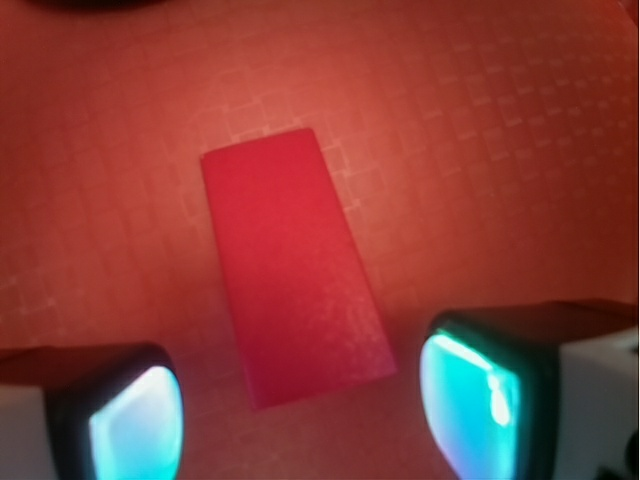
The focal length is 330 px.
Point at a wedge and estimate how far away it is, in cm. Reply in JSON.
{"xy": [292, 264], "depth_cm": 7.2}
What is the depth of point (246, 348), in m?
0.068
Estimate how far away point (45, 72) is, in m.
0.079
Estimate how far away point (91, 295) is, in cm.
8.0
